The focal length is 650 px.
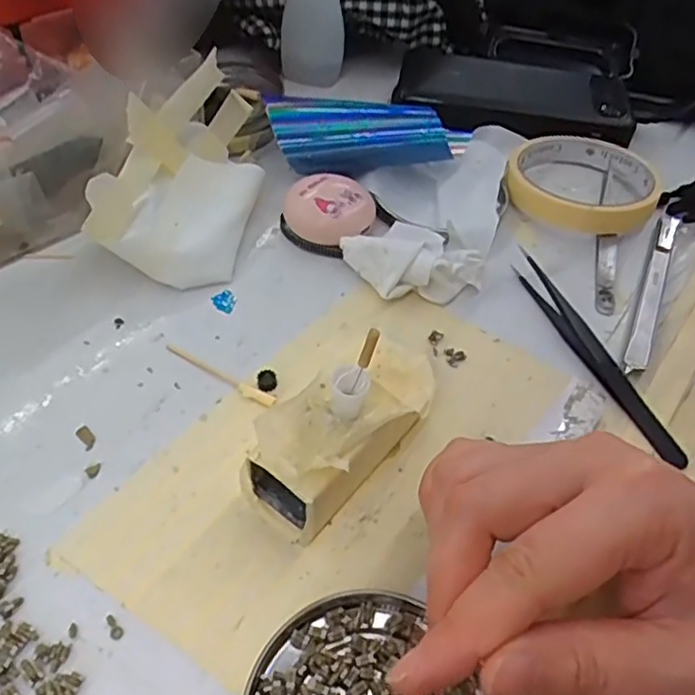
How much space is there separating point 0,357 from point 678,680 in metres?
0.280

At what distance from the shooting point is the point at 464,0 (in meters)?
0.491

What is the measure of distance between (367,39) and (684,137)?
241 mm

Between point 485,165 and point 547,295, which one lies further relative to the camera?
point 485,165

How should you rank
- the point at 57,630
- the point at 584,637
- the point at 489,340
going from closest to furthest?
the point at 584,637 → the point at 57,630 → the point at 489,340

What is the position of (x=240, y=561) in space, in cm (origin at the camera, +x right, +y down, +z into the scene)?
(-3.9, 7.8, 23.9)

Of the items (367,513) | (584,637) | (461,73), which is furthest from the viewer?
(461,73)

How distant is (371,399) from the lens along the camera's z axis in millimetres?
249

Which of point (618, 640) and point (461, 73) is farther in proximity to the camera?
point (461, 73)

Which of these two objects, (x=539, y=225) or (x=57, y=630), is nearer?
(x=57, y=630)

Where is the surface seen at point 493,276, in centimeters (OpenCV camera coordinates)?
(7.8, -3.8, 34.8)

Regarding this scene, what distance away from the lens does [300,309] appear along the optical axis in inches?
12.80

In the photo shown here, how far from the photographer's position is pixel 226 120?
361 mm

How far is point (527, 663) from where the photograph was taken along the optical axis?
0.166 m

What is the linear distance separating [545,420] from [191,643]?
17.1 cm

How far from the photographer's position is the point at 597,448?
0.196m

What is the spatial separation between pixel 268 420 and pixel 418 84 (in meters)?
0.301

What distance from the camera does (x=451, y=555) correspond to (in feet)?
0.600

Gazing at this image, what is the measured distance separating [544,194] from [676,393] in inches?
5.23

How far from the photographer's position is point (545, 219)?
374 millimetres

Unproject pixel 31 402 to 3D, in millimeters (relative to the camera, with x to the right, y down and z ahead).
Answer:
(-133, 23, 275)

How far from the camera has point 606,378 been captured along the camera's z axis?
0.303m

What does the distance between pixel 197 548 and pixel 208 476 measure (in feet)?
0.098
